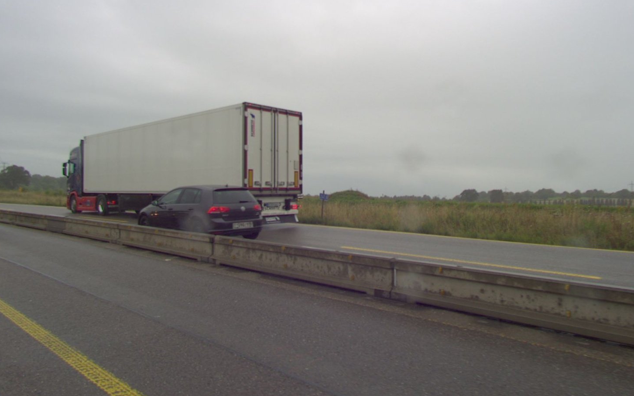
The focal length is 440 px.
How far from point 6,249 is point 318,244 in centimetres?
743

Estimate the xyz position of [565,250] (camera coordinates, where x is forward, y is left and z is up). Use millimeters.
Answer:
(9697, -5573, -1139)

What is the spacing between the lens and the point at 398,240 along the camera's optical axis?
1174 centimetres

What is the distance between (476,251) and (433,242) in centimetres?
175

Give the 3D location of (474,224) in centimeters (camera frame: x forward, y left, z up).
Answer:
(1531, -558, -92)

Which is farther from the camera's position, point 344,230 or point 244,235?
point 344,230

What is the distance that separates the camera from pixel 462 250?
9627 mm

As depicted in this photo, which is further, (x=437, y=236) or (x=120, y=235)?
(x=437, y=236)

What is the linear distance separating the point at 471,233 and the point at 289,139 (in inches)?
246

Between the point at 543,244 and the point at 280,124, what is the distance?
8.03 metres

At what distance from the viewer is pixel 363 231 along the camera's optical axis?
45.8 feet

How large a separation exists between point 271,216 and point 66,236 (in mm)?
7624

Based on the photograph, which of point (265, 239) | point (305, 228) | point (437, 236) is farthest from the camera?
point (437, 236)

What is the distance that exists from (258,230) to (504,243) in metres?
6.34

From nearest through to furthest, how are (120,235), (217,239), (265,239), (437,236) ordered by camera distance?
(217,239)
(265,239)
(120,235)
(437,236)

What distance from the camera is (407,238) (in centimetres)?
1212

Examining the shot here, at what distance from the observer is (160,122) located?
1746cm

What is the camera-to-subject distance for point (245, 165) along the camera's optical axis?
1377cm

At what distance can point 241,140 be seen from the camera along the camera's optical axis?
45.6 ft

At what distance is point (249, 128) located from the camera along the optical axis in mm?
13533

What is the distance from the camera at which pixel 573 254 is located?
29.2 feet

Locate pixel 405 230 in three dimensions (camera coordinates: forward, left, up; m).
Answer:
(14.42, -2.94, -1.05)

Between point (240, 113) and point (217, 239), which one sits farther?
point (240, 113)
